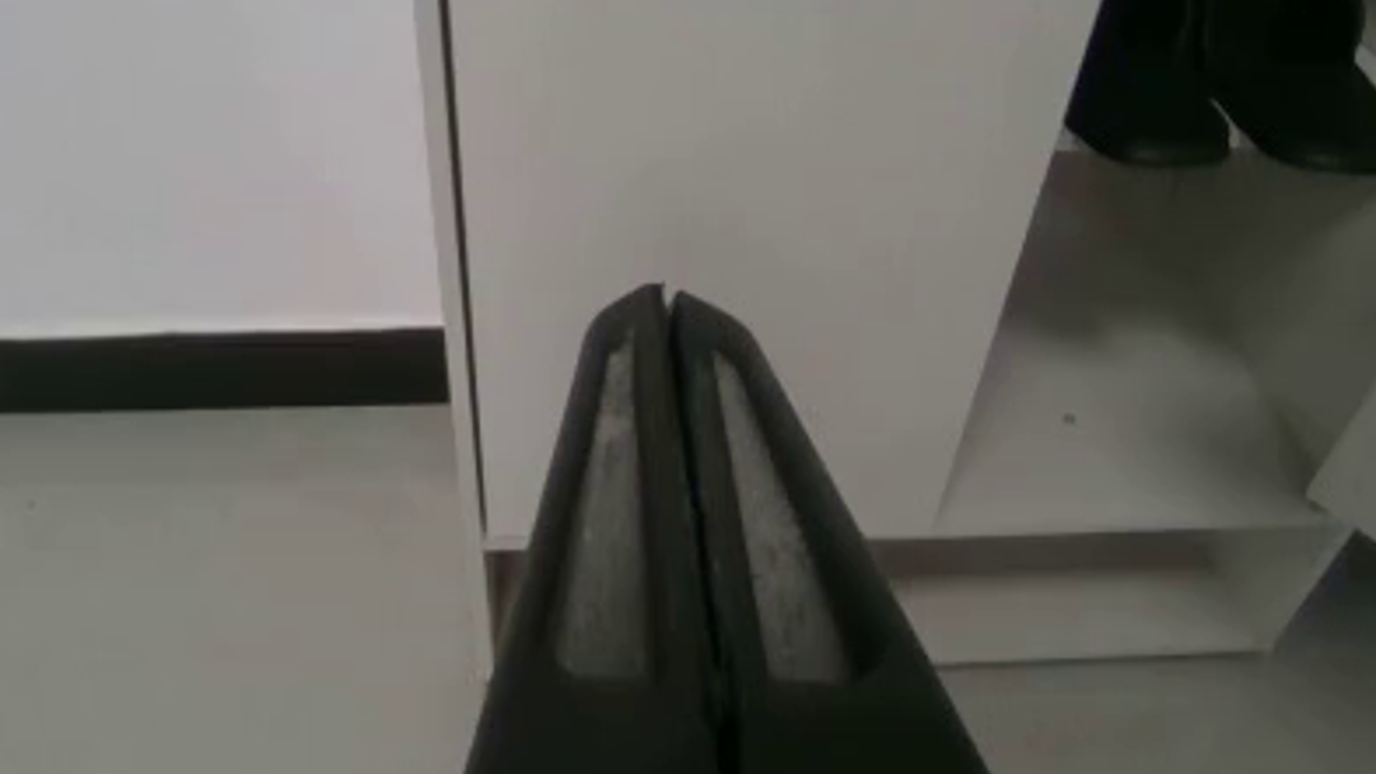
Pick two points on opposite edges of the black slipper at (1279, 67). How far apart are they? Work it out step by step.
Physical span ≈ 7.3 cm
Edge pixels: (1213, 91), (1358, 40)
Span in the image = √((1358 − 1213)² + (91 − 40)²) = 154 px
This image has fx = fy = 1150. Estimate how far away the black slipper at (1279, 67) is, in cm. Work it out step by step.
Depth = focal length × physical span / span in the image = 1150 × 7.3 / 154 = 54.5 cm
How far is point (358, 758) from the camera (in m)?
0.636
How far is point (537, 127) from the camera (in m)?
0.414
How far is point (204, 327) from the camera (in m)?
0.792
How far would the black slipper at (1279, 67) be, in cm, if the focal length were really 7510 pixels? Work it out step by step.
Depth = focal length × physical span / span in the image = 7510 × 7.3 / 154 = 356.0 cm
